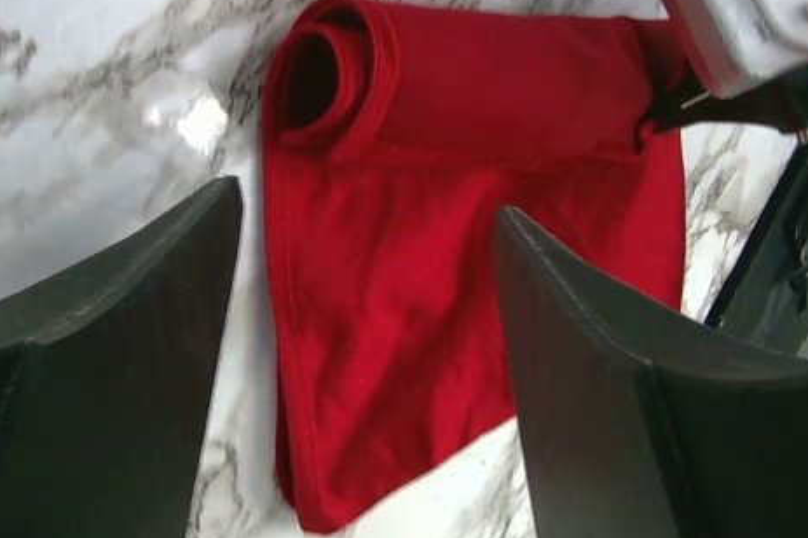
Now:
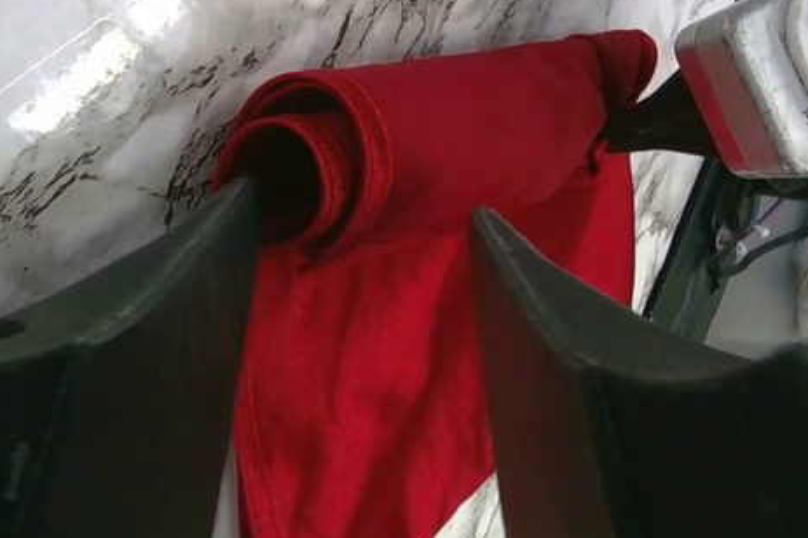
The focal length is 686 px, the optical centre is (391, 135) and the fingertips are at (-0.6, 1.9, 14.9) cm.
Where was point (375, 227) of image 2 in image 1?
[388, 130]
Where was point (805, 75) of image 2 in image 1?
out of view
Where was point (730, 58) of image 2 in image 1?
out of view
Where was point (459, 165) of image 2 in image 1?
[479, 100]
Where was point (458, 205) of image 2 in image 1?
[477, 135]
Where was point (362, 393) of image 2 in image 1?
[391, 296]
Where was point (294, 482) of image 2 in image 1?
[322, 353]
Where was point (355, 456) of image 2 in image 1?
[380, 349]
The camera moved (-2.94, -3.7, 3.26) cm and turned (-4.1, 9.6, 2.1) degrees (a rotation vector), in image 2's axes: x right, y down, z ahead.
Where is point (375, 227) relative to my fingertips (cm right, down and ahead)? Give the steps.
In image 1: (388, 130)
Lens distortion: small
Without the rotation = (388, 130) rotated by (4.1, -9.6, -2.1) degrees = (271, 83)
Shift in y = 83 - 227 = -144 px
Pixels from centre = 83 - 135 = -52 px
Depth = (focal length * move down - pixels from centre * move ahead) / shift = (686 * (-3.7) - (-52) * 3.26) / (-144) = (-2538.2 - (-169.52)) / (-144) = -2368.68 / (-144) = 16.4 cm
Right of the camera = (x - centre x) * depth / focal length = (375 - 391) * 16.4 / 686 = -0.4 cm
Down from the camera = (y - centre y) * depth / focal length = (227 - 135) * 16.4 / 686 = 2.2 cm
From the fingertips = (right, down, depth) - fingertips = (-0.4, 2.2, 16.4) - (-0.6, 1.9, 14.9) = (0.2, 0.3, 1.5) cm
Between the fingers? maybe
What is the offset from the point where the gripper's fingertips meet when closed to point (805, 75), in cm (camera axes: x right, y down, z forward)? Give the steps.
In image 1: out of view, so can't triangulate
Depth by eye ~ 14.4 cm
Right of the camera = (x - centre x) * depth / focal length = (805 - 391) * 14.4 / 686 = 8.7 cm
Down from the camera = (y - centre y) * depth / focal length = (75 - 135) * 14.4 / 686 = -1.3 cm
From the fingertips = (right, down, depth) - fingertips = (8.7, -1.3, 14.4) - (-0.6, 1.9, 14.9) = (9.3, -3.2, -0.5) cm
Between the fingers? no
